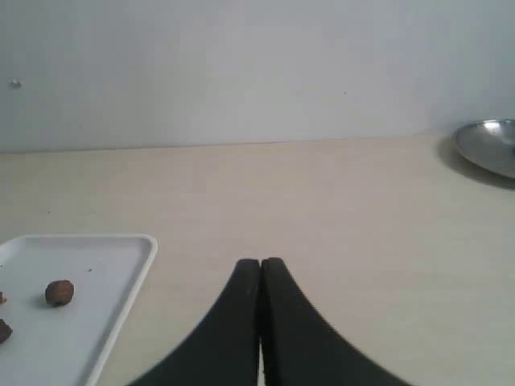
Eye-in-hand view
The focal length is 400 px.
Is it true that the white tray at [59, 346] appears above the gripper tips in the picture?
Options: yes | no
no
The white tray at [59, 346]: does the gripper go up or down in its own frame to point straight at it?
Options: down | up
down
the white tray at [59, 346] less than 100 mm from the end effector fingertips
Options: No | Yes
No
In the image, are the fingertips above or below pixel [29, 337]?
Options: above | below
above
